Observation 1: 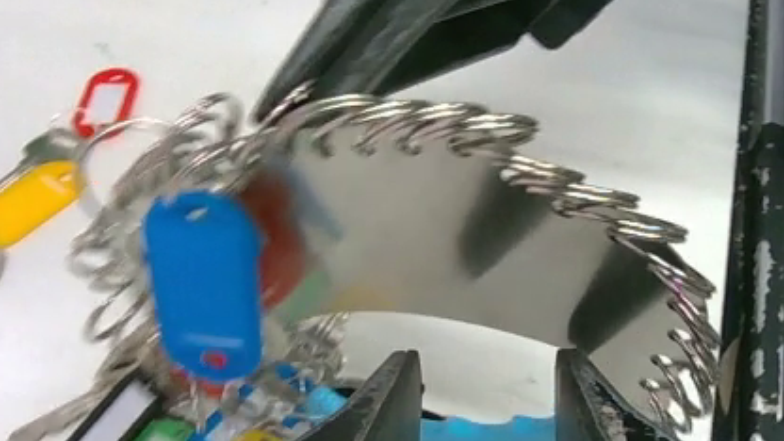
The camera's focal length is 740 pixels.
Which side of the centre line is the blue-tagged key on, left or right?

left

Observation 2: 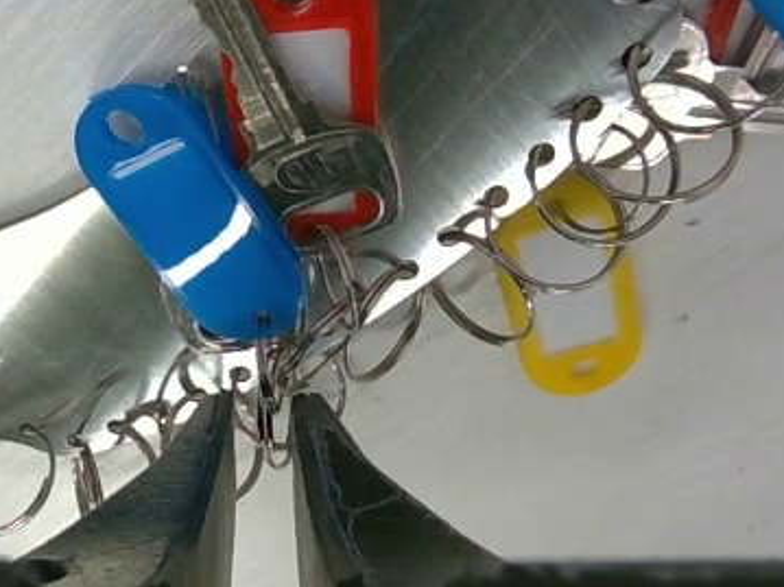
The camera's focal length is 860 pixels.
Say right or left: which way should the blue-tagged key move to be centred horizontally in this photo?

right

